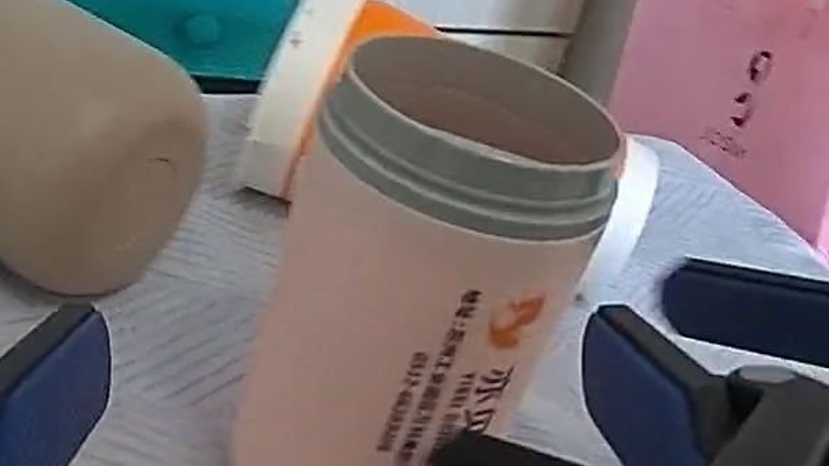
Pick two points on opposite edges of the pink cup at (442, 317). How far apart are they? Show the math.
Real size: about 5.5 cm
Endpoints: (281, 257), (541, 354)
Size in the image = sqrt((541 - 281)^2 + (354 - 257)^2) = 278 px
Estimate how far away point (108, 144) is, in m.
0.262
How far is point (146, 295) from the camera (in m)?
0.298
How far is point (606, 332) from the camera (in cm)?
13.5
